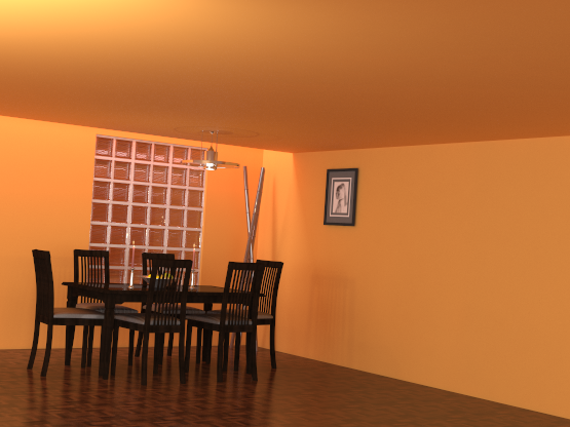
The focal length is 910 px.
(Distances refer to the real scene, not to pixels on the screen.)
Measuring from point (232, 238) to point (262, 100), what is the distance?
3.23 metres

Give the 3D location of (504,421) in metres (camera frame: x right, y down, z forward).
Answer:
(1.26, 1.20, 5.38)

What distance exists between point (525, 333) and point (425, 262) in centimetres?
96

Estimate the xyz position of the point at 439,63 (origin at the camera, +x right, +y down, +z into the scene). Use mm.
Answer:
(611, -600, 3721)

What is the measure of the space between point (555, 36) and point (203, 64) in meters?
1.49

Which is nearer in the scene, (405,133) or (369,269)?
(405,133)

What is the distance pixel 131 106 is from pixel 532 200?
260cm

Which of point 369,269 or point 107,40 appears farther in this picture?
point 369,269

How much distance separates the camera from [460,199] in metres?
6.41

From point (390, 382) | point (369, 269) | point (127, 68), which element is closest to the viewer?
point (127, 68)

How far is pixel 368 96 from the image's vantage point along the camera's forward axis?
466cm

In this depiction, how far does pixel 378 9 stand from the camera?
2922 millimetres

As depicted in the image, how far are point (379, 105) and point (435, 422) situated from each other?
1.80 m

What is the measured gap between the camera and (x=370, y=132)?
6.15 meters

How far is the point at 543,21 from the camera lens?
2.98 meters

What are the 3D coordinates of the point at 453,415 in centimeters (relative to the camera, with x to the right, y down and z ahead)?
(99, 119, 545)

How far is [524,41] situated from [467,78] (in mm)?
748

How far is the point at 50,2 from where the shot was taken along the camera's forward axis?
3000mm

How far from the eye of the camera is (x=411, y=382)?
6.64m

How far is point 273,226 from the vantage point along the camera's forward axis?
26.4ft

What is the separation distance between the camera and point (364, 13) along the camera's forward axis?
2.98 m

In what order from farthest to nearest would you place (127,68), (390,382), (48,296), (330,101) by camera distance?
(390,382) → (48,296) → (330,101) → (127,68)

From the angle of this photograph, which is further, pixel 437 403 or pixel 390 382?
pixel 390 382
